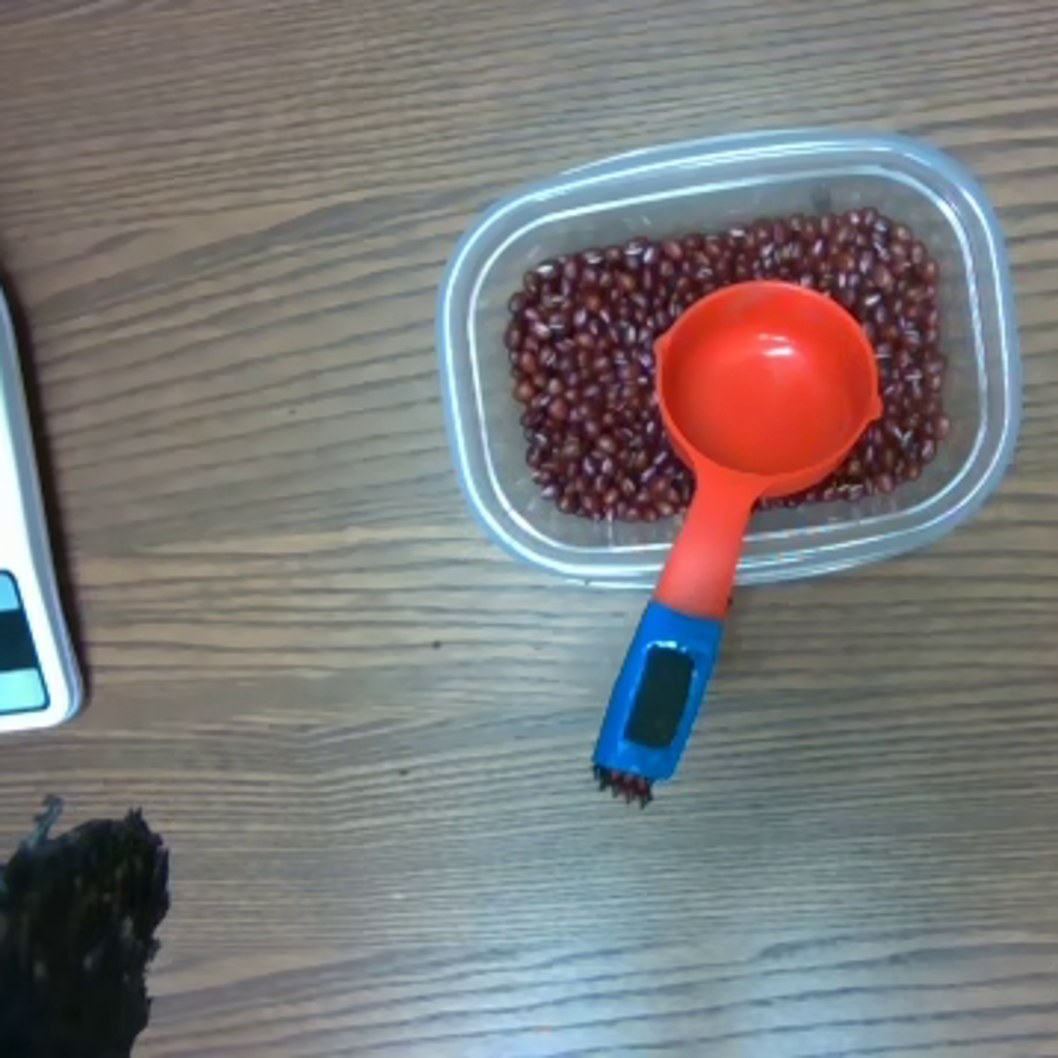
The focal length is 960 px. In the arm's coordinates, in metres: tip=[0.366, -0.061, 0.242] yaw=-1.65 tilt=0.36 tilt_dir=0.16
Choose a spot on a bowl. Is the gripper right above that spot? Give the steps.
Bowl: at (710, 184)
Where the gripper would land: (698, 602)
Gap right in the image ≈ 0.002 m
Gap up in the image ≈ 0.116 m
Image right, in the arm's axes = (cos(yaw), sin(yaw)) = (cos(-1.65), sin(-1.65)) = (-0.079, -0.997)
Image up, in the arm's axes = (-sin(yaw), cos(yaw)) = (0.997, -0.079)
Move = gap right × image right + gap up × image up = 0.002 × (-0.079, -0.997) + 0.116 × (0.997, -0.079) = (0.115, -0.011) m
Goal = tip + move = (0.366, -0.061) + (0.115, -0.011) = (0.481, -0.072) m
Distance to move = √(0.115² + (-0.011)²) = 0.116 m
Lined up (within 0.02 m)? 0.116 ≥ 0.02, so no
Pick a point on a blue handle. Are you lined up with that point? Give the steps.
Blue handle: at (657, 698)
Where the gripper would land: (698, 602)
Gap right in the image ≈ -0.010 m
Gap up in the image ≈ -0.025 m
Image right, in the arm's axes = (cos(yaw), sin(yaw)) = (cos(-1.65), sin(-1.65)) = (-0.079, -0.997)
Image up, in the arm's axes = (-sin(yaw), cos(yaw)) = (0.997, -0.079)
Move = gap right × image right + gap up × image up = -0.010 × (-0.079, -0.997) + (-0.025) × (0.997, -0.079) = (-0.024, 0.012) m
Goal = tip + move = (0.366, -0.061) + (-0.024, 0.012) = (0.342, -0.049) m
Distance to move = √((-0.024)² + 0.012²) = 0.027 m
Lined up (within 0.02 m)? 0.027 ≥ 0.02, so no
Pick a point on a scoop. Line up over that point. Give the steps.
Scoop: at (769, 364)
Where the gripper would land: (698, 602)
Gap right in the image ≈ 0.020 m
Gap up in the image ≈ 0.067 m
Image right, in the arm's axes = (cos(yaw), sin(yaw)) = (cos(-1.65), sin(-1.65)) = (-0.079, -0.997)
Image up, in the arm's axes = (-sin(yaw), cos(yaw)) = (0.997, -0.079)
Move = gap right × image right + gap up × image up = 0.020 × (-0.079, -0.997) + 0.067 × (0.997, -0.079) = (0.065, -0.025) m
Goal = tip + move = (0.366, -0.061) + (0.065, -0.025) = (0.431, -0.086) m
Distance to move = √(0.065² + (-0.025)²) = 0.070 m
Already lined up (within 0.02 m)? 0.070 ≥ 0.02, so no
